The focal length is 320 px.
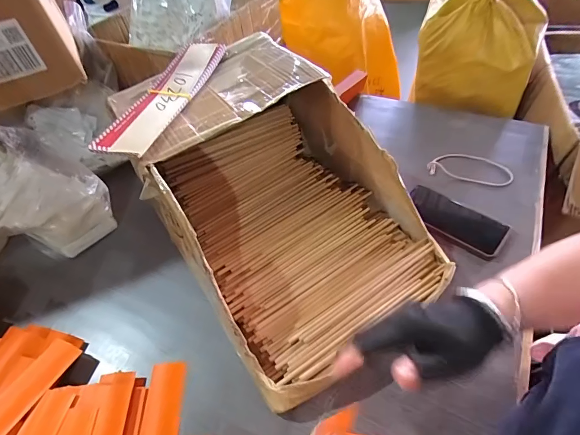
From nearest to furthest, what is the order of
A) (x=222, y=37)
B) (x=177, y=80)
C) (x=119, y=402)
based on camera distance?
(x=119, y=402)
(x=177, y=80)
(x=222, y=37)

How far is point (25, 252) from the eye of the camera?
59.6cm

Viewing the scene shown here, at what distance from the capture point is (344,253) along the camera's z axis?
48.2 centimetres

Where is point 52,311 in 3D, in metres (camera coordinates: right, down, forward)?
(-0.378, 0.150, 0.516)

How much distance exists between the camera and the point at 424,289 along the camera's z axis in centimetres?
44.4

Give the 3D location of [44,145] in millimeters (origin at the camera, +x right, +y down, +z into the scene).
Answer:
(-423, -124, 559)

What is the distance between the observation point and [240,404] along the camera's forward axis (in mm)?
406

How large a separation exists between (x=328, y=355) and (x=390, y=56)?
3.756 feet

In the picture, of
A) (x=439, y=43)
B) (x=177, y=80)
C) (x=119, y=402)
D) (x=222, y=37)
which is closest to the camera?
(x=119, y=402)

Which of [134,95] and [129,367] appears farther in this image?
[134,95]

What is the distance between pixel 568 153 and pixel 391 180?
40.2 centimetres

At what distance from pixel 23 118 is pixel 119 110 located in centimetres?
30.3

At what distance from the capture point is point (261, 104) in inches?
17.53

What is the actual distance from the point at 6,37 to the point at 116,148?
0.944ft

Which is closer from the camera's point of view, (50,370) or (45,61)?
(50,370)

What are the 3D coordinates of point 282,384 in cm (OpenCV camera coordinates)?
(-0.8, 19.1, 37.1)

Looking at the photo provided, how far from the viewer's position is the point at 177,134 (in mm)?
423

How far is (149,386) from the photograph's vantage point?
42.8cm

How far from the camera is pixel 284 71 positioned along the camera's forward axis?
479 millimetres

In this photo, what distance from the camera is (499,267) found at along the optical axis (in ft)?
1.620

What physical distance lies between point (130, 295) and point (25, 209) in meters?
0.205

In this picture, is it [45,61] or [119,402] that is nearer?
[119,402]

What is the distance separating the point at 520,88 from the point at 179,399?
36.63 inches
